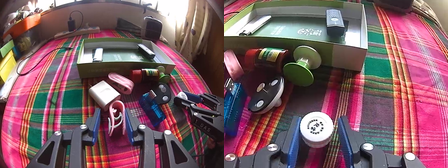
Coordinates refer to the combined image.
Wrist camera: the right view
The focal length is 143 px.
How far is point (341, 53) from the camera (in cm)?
15.3
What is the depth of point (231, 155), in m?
0.064
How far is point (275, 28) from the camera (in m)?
0.238
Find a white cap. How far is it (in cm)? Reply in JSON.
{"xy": [317, 129], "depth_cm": 10.6}
